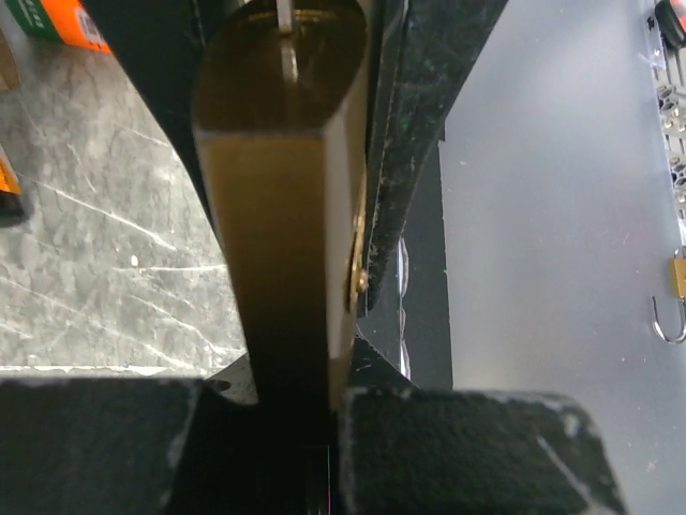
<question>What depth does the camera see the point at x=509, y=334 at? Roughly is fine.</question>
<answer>Maybe 44cm.</answer>
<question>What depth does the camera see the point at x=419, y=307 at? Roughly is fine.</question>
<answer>Maybe 41cm.</answer>
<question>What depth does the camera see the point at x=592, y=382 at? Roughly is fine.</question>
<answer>Maybe 47cm.</answer>
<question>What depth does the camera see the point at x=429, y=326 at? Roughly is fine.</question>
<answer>Maybe 41cm.</answer>
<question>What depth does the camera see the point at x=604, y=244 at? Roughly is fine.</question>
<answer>Maybe 52cm.</answer>
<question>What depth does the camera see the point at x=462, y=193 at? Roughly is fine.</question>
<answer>Maybe 46cm.</answer>
